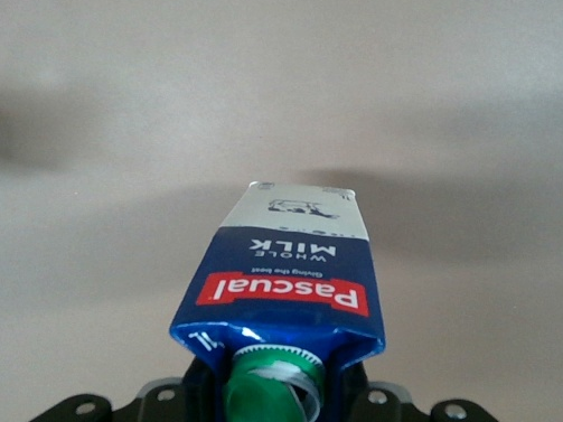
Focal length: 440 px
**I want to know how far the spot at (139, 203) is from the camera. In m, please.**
0.441 m

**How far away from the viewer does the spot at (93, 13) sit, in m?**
0.405 m

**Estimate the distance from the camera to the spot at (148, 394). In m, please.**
0.119 m

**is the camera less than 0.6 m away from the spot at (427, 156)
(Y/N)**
Y

